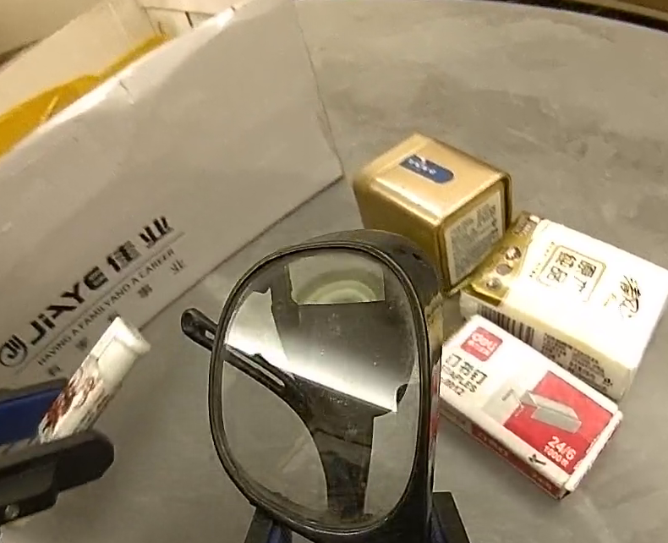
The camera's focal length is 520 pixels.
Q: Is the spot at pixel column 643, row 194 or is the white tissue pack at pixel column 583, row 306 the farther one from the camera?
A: the spot at pixel column 643, row 194
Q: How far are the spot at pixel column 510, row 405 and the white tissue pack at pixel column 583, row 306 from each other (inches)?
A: around 1.9 inches
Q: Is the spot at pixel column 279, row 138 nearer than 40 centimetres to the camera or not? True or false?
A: true
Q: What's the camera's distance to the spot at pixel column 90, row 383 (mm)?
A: around 143 millimetres
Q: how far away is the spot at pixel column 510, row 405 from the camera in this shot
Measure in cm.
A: around 17.0 centimetres
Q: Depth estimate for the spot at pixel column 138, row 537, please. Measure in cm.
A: around 18.3 centimetres
